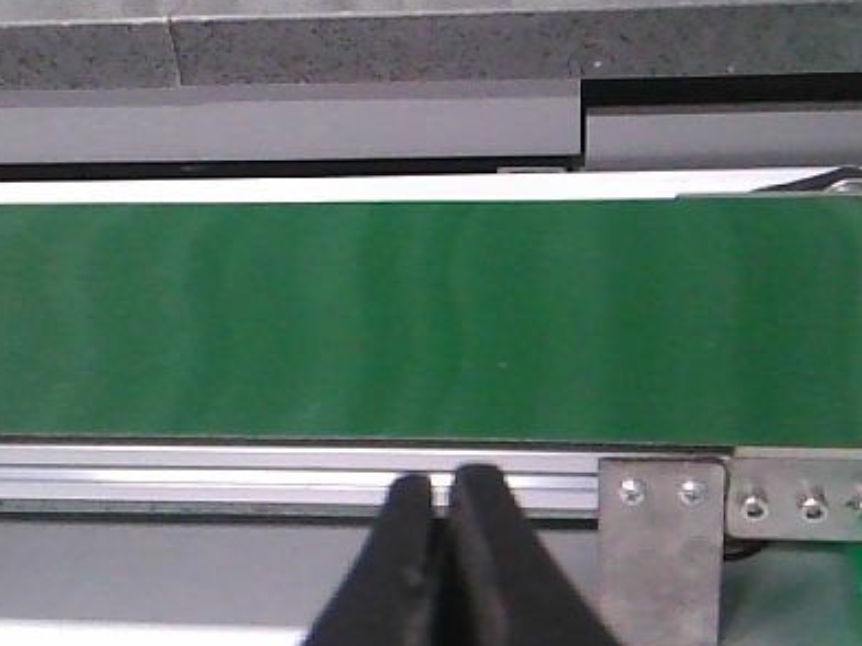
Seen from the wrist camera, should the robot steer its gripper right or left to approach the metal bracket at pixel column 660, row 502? right
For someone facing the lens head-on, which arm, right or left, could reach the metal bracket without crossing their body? left
